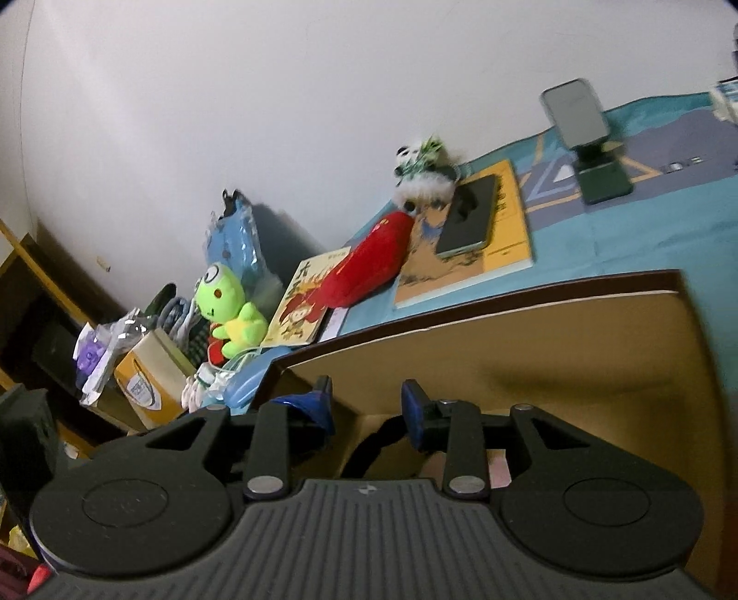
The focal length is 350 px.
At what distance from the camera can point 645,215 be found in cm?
25.3

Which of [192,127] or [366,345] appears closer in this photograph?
[366,345]

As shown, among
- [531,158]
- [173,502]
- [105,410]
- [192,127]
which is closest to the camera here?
[173,502]

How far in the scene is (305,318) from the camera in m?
0.547

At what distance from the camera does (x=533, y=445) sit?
0.072m

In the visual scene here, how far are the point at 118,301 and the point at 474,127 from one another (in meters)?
1.781

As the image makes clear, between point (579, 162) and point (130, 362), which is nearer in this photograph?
point (579, 162)

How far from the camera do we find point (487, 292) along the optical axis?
13.16 inches

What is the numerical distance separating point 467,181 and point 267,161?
0.375m

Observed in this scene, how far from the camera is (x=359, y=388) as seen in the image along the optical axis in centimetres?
29.2

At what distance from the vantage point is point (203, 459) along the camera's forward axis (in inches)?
2.53

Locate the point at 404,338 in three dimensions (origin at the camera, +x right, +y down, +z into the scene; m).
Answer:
(0.023, 0.023, 0.229)

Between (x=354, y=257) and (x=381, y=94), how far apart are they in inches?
10.13

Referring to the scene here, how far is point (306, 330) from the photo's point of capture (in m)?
0.524

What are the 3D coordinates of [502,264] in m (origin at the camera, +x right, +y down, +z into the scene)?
(0.138, -0.041, 0.338)

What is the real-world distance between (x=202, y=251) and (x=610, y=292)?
962mm

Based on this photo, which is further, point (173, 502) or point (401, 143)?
point (401, 143)

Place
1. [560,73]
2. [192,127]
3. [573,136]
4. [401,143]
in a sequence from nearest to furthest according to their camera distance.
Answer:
[573,136], [560,73], [401,143], [192,127]

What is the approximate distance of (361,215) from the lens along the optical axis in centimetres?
64.9

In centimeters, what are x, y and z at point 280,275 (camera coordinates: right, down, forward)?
(-22.1, -6.8, 82.8)

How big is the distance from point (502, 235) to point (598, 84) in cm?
28.1

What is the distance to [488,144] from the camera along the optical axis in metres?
0.467

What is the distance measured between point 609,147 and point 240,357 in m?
0.708
